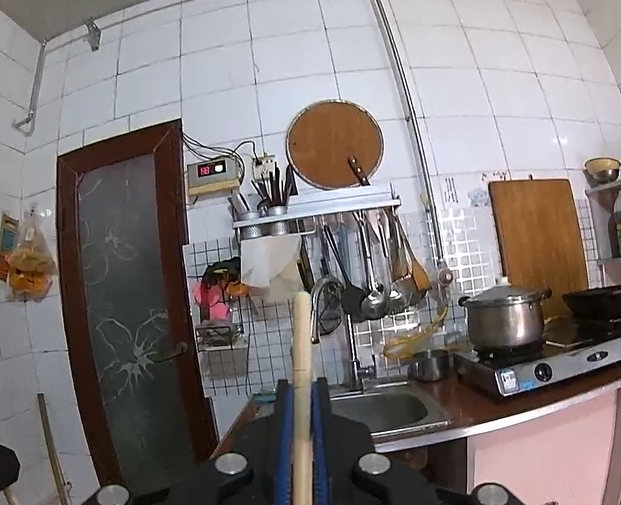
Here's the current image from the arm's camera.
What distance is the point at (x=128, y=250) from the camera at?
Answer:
4.8 feet.
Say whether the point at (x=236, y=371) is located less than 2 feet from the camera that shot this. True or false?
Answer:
False.
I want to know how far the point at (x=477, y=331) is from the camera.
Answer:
3.4 feet.
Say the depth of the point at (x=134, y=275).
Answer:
4.7 feet.
